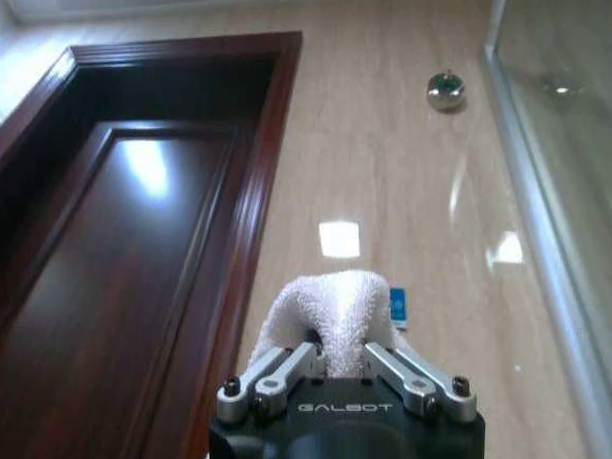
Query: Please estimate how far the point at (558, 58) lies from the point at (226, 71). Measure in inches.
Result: ~33.5 in
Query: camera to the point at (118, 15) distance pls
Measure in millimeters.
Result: ~1299 mm
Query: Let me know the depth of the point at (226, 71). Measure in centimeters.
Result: ~105.1 cm
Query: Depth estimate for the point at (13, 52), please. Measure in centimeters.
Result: ~123.7 cm
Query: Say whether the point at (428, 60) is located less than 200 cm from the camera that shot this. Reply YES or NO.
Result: YES
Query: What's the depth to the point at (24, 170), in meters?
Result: ~0.950 m
